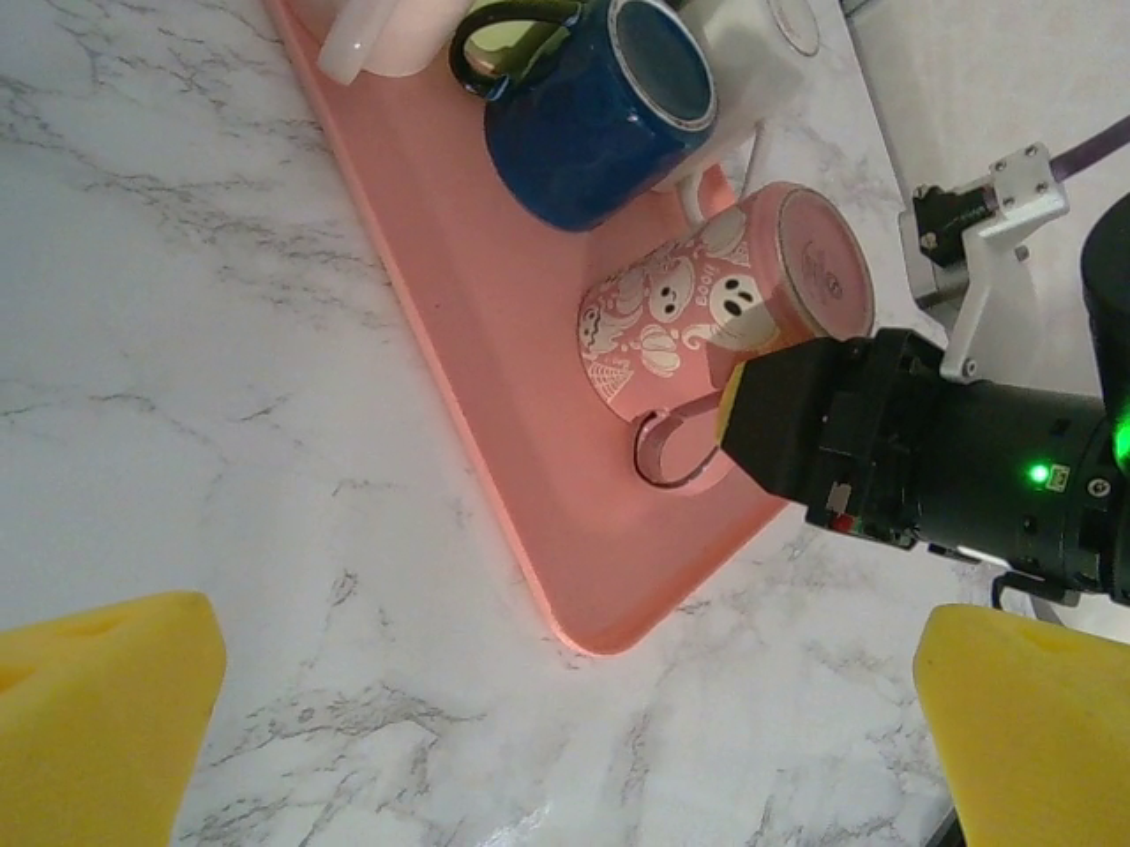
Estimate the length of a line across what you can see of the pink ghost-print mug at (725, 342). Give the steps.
True size: about 13.7 cm
Edge pixels: (611, 408), (866, 263)
Size in pixels = sqrt((866 - 611)^2 + (408 - 263)^2) = 293 px
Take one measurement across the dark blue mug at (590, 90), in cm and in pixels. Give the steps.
True size: about 11.0 cm
Edge pixels: (487, 142), (693, 39)
Size in pixels = sqrt((693 - 487)^2 + (142 - 39)^2) = 230 px
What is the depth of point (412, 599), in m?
0.270
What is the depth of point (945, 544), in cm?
22.2
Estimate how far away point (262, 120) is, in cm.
27.8
